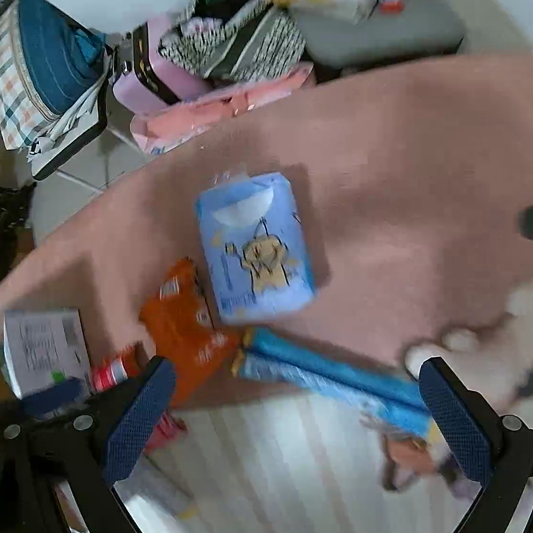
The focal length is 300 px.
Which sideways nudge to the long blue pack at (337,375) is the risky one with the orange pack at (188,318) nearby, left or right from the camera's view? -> Left.
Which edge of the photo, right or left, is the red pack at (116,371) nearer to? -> Left.
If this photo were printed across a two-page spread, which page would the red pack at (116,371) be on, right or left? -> Left.
